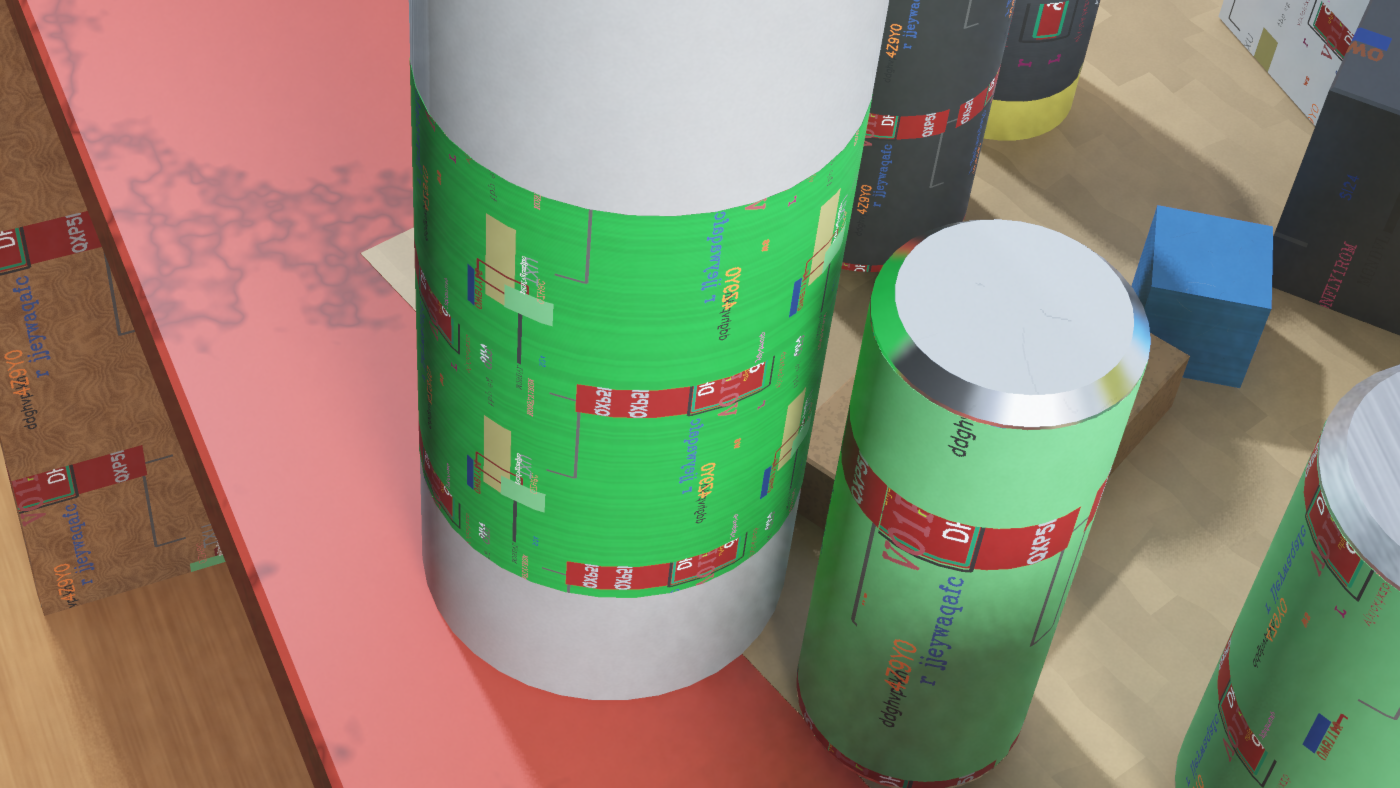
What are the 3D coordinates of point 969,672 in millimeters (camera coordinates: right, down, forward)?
(56, 58, 463)

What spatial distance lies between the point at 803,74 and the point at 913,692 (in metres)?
0.149

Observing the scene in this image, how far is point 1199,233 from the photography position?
585mm

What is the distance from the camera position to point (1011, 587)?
1.451 feet

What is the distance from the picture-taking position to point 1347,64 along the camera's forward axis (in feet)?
1.875

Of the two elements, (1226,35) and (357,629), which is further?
(1226,35)

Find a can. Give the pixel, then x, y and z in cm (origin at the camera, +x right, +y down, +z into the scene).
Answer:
(964, 495), at (5.0, 1.9, 42.0)

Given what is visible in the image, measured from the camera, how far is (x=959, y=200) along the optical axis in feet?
1.962

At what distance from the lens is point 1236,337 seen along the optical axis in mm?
578

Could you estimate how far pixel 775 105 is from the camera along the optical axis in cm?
38.4

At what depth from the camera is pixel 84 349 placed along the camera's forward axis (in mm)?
1366

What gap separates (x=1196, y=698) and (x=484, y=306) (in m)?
0.205

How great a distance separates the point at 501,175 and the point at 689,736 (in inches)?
6.42

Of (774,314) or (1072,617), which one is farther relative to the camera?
(1072,617)

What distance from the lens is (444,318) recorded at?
1.455 feet

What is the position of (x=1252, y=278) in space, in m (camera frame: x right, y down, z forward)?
(0.142, -0.030, 0.576)

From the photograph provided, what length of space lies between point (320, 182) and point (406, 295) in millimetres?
49
